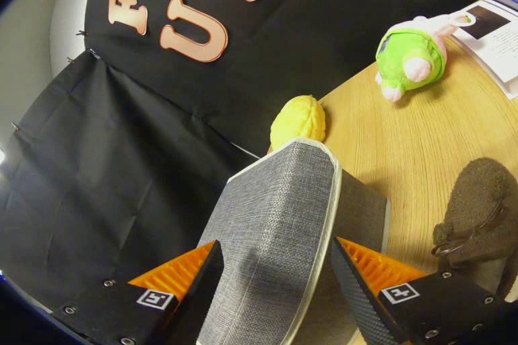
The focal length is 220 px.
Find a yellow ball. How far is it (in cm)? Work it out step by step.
Position in the image: (300, 120)
Edge pixels: (271, 125), (324, 116)
Size in the image = √((324 − 271)² + (125 − 116)²) = 54 px
Physical size ≈ 12.6 cm
Distance = focal length × physical size ÷ size in the image = 220 × 12.6 ÷ 54 = 51.3 cm
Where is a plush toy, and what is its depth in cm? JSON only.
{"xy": [411, 52], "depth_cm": 22.9}
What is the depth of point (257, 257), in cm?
13.8
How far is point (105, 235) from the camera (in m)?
0.696
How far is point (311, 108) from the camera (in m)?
0.485
